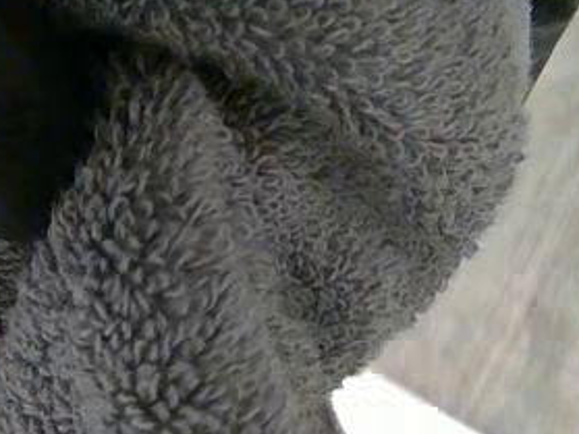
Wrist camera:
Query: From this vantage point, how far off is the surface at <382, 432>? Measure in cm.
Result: 63.6 centimetres
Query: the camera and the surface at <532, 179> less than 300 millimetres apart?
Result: nope
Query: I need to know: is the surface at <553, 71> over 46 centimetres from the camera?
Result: yep
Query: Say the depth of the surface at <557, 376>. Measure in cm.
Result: 66.4 centimetres
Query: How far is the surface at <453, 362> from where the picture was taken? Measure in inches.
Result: 28.0 inches
